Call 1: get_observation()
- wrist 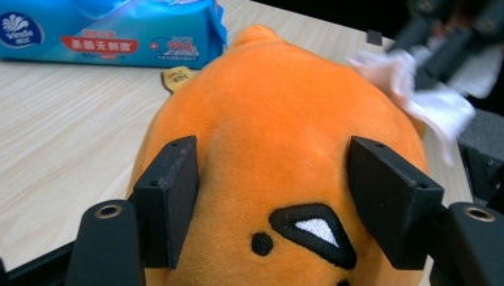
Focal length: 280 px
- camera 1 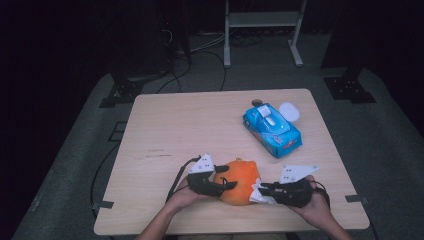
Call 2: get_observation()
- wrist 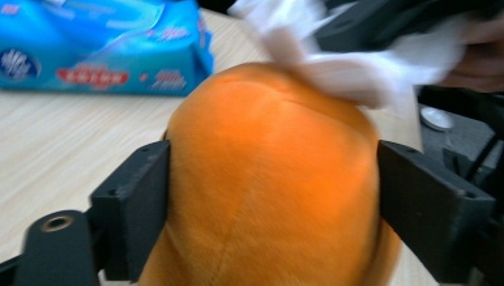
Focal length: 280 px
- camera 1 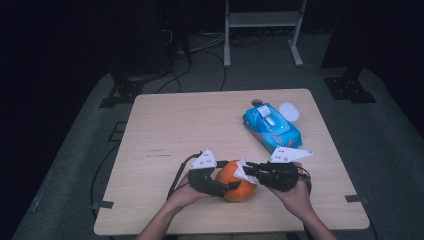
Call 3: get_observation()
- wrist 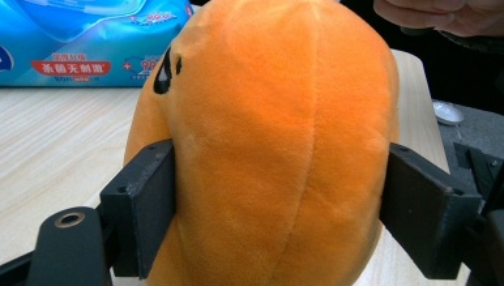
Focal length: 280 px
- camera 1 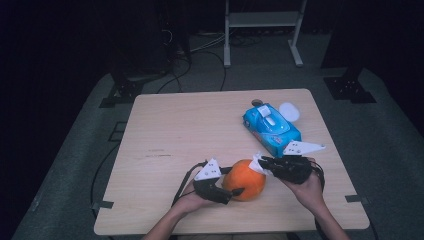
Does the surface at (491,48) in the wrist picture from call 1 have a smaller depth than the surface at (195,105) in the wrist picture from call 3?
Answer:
Nope.
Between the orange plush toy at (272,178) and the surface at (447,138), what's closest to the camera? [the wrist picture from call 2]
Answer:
The orange plush toy at (272,178).
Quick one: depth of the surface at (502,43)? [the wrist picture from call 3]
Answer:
21.9 centimetres.
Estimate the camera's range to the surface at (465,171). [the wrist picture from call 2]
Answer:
134.3 centimetres.
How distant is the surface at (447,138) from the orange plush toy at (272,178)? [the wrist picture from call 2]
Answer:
177.4 centimetres.
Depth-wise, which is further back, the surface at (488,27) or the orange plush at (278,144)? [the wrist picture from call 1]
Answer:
The surface at (488,27).
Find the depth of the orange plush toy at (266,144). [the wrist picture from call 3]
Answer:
6.7 centimetres.
